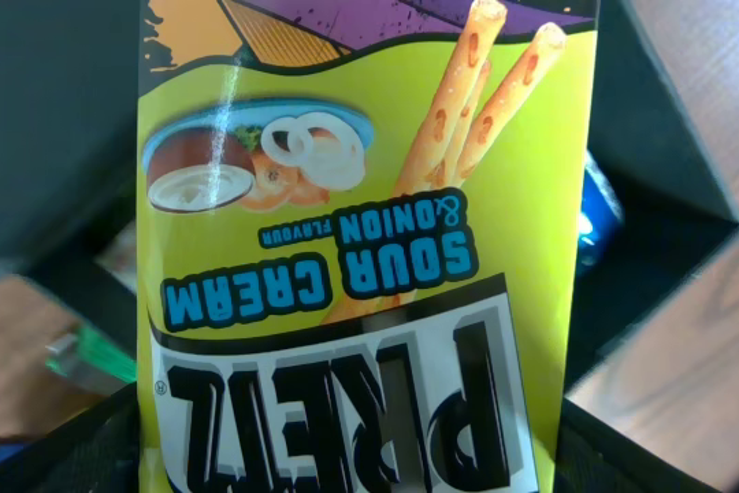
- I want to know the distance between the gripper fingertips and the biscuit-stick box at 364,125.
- ~0.059 m
